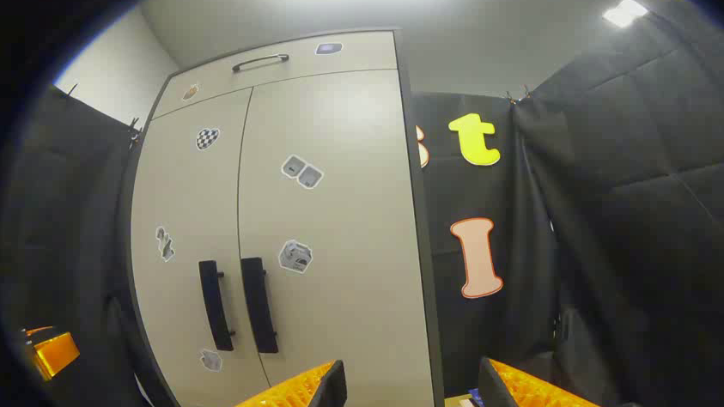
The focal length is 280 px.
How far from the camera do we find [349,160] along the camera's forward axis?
38.7 centimetres

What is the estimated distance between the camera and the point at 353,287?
343 millimetres

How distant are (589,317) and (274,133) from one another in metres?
1.07

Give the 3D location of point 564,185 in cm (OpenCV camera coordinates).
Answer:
(68.8, -10.1, 76.8)

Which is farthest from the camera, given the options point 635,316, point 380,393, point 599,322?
point 599,322

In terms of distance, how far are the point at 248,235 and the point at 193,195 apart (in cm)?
14.0

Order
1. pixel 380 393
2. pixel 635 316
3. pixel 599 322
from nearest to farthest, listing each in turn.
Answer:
pixel 380 393
pixel 635 316
pixel 599 322

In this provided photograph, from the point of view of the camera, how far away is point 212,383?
31.6cm

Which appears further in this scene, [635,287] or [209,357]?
[635,287]

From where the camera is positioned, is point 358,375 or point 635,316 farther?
point 635,316

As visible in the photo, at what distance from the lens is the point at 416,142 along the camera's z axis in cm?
38.2

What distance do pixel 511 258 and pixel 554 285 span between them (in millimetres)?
211

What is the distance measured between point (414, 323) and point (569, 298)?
2.693 ft

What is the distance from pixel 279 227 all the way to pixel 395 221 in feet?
0.53

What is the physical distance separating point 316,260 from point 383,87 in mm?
321

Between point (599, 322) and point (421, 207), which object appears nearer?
point (421, 207)

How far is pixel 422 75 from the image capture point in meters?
1.16

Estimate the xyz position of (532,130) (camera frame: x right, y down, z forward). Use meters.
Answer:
(0.669, -0.375, 0.938)

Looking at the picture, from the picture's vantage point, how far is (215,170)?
405 millimetres

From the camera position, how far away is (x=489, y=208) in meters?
0.95

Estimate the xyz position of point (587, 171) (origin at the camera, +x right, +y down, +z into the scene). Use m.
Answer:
(0.675, -0.150, 0.636)

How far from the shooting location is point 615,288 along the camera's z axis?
1.689ft

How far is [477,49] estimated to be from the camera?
1207mm
